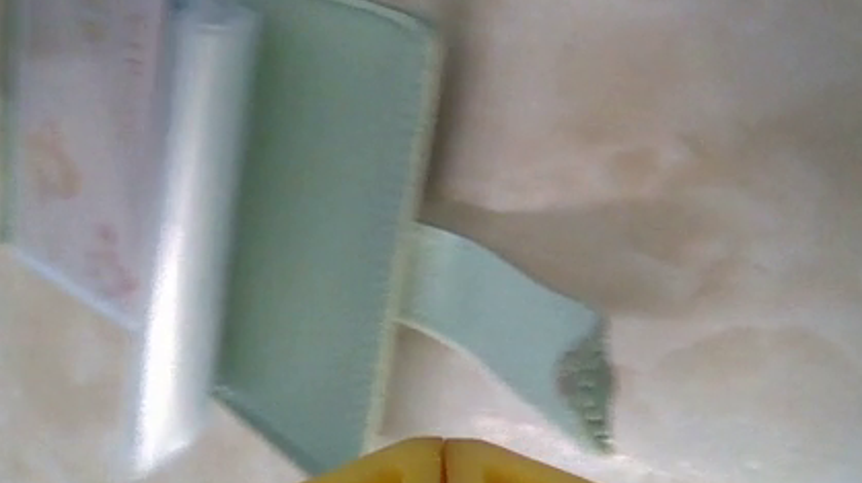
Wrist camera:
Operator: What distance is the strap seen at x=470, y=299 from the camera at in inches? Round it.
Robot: 6 in.
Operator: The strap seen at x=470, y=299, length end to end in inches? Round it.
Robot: 2 in.
